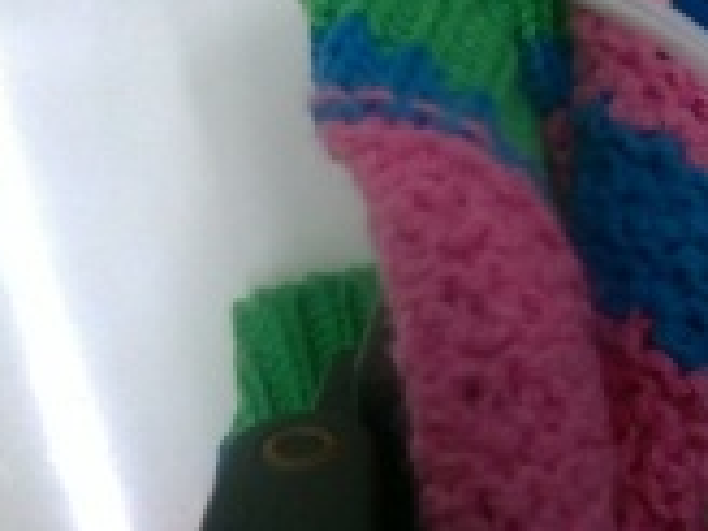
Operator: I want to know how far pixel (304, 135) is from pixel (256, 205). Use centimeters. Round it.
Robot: 1 centimeter.
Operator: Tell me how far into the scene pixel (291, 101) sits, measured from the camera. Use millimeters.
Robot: 118 millimeters.
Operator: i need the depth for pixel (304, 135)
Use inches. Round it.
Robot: 5 inches.
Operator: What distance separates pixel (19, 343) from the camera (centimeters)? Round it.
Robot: 12 centimeters.
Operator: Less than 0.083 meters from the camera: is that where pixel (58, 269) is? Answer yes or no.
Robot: No.
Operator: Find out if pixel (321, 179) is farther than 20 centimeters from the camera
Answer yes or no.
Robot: No.
